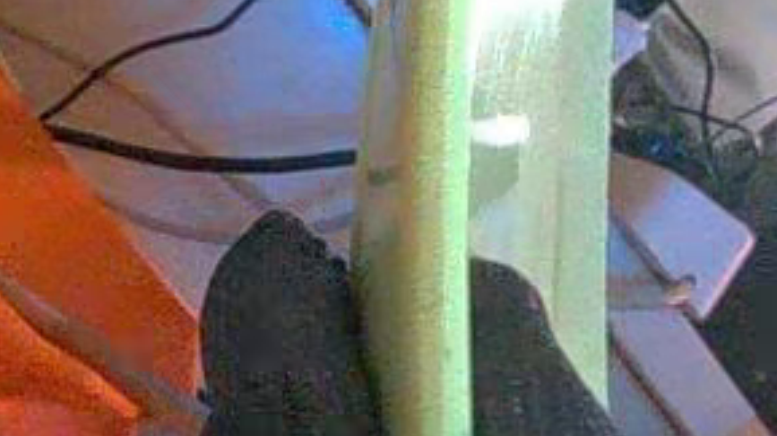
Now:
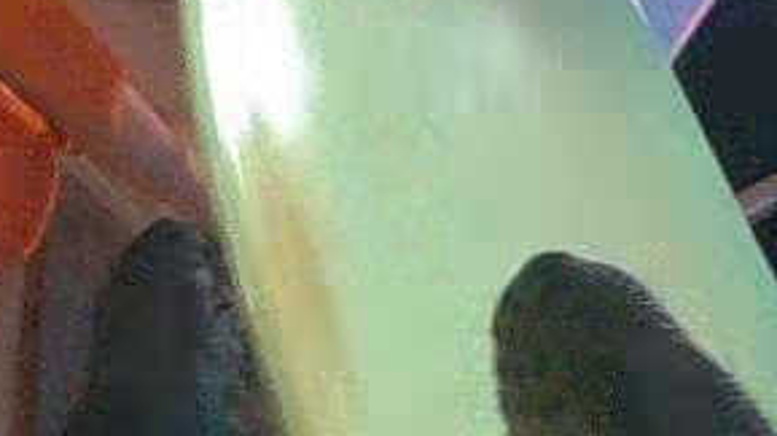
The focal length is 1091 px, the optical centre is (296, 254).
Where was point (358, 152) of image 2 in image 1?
out of view
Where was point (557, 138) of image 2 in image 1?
out of view
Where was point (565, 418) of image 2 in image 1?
on the gripper
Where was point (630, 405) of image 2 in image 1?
on the gripper
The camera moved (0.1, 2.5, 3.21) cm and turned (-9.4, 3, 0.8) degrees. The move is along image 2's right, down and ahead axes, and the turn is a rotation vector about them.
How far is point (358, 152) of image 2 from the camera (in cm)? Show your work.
In image 1: out of view, so can't triangulate
Estimated depth ≈ 14.8 cm
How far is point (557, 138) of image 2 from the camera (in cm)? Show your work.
In image 1: out of view, so can't triangulate
Estimated depth ≈ 21.8 cm
